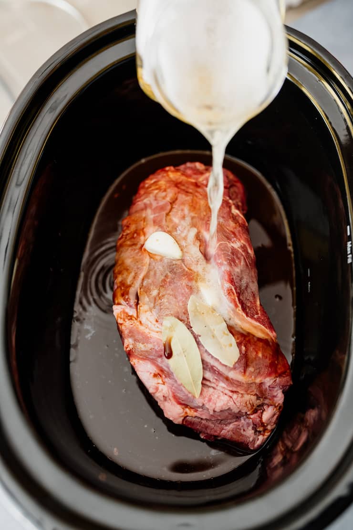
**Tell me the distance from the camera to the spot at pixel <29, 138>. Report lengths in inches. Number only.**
19.8

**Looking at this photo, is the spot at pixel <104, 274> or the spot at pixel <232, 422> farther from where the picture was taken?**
spot at pixel <104, 274>

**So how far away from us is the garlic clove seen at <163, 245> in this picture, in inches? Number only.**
20.6

